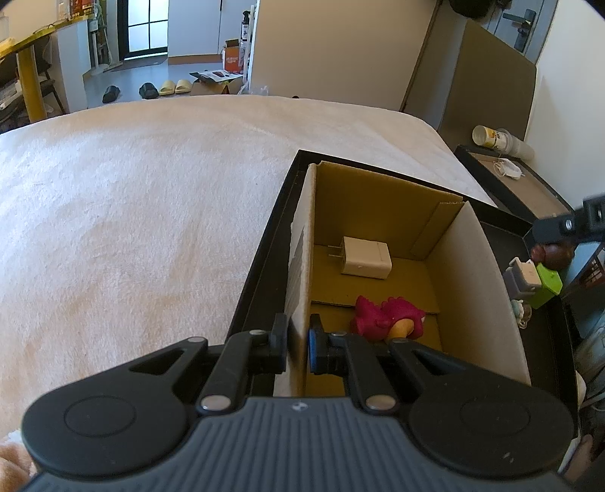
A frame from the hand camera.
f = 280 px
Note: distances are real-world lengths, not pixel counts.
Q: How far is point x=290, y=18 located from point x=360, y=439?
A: About 153.9 cm.
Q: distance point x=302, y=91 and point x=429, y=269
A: It comes to 142.4 cm.
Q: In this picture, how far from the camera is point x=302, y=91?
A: The depth is 137.2 cm.
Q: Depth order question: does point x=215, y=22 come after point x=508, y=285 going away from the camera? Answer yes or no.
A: Yes
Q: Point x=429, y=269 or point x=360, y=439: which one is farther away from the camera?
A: Point x=429, y=269 lies farther out.
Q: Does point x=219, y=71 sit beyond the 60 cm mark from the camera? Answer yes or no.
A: Yes
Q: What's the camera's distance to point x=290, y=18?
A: I'd estimate 102.5 cm.
